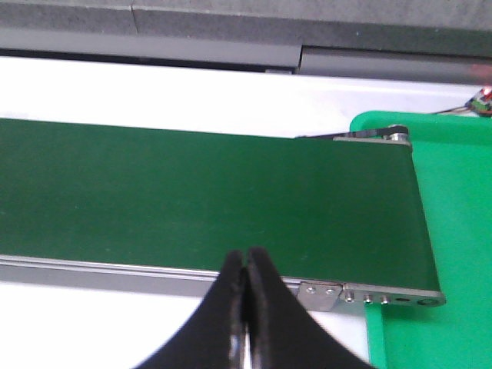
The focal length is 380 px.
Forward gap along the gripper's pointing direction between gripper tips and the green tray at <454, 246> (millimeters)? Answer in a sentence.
Depth-wise, along the approach, the green tray at <454, 246> lies in front of the fingers by 247 millimeters.
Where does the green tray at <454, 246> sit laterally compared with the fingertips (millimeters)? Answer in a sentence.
The lateral shift required before the jaws line up with the green tray at <454, 246> is 213 millimeters right.
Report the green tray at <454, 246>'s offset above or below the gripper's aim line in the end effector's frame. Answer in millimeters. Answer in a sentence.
The up/down offset of the green tray at <454, 246> from the tool axis, in the gripper's own frame, is 135 millimeters down.
